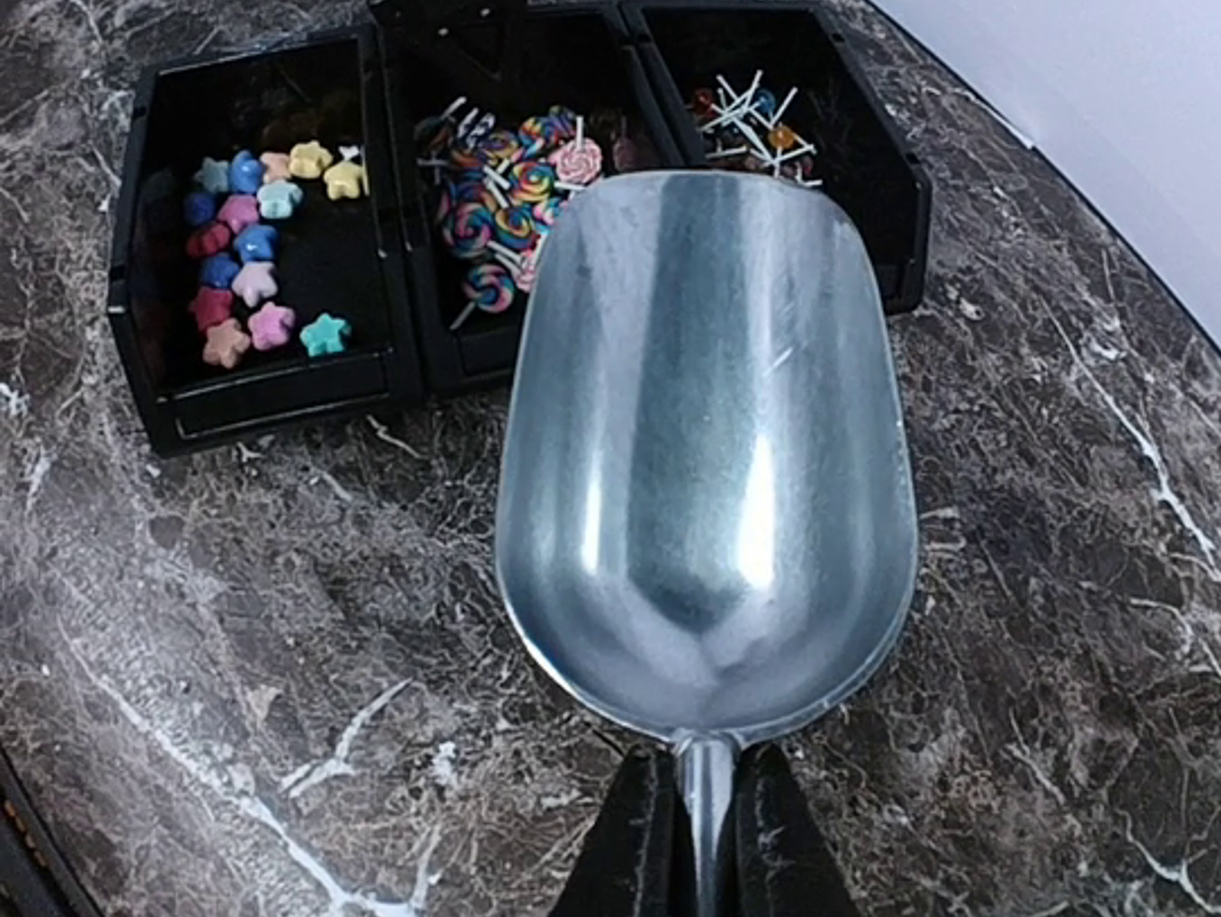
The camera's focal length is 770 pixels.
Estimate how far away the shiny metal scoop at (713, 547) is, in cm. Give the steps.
True size ≈ 5.6 cm
Endpoints: (496, 547), (915, 547)
Size in pixels = 915 - 496 = 419 px
Depth = focal length × true size / size in pixels = 770 × 5.6 / 419 = 10.3 cm
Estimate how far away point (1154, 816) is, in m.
0.323
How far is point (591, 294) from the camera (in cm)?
12.4
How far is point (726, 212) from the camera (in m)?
0.134
